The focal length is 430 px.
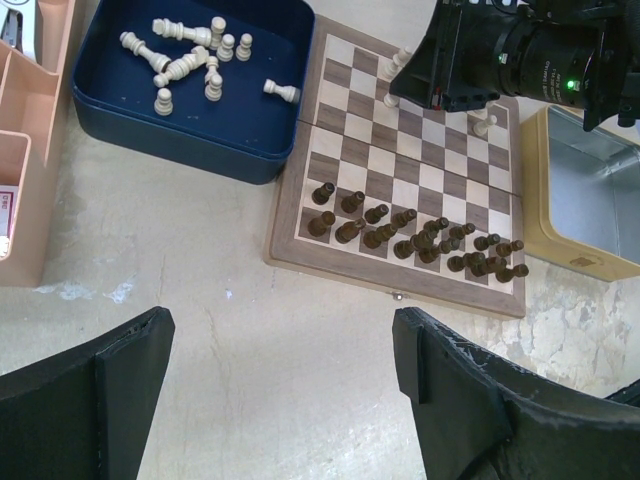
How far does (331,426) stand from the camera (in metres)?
0.379

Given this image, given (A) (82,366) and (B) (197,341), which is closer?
(A) (82,366)

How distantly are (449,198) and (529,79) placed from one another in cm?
17.1

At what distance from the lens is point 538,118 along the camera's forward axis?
1.745 feet

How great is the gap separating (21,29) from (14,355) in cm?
24.7

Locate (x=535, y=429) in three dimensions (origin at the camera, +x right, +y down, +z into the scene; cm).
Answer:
(3.2, 2.8, 6.4)

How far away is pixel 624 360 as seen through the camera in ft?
1.763

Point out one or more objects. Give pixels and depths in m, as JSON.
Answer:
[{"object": "blue tray", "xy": [181, 141], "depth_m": 0.358}, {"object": "table", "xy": [210, 260], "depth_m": 0.380}]

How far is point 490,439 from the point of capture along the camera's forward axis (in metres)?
0.078

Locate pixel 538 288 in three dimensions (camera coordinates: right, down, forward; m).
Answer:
(0.260, 0.058, 0.516)

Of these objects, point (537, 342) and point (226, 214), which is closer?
point (226, 214)

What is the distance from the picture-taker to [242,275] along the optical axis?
387 millimetres

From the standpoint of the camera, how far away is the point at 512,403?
72 mm

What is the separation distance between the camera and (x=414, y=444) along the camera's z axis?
1.324 feet

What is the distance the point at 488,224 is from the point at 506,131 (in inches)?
5.37

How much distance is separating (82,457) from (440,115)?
494 millimetres

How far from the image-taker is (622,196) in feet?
1.958
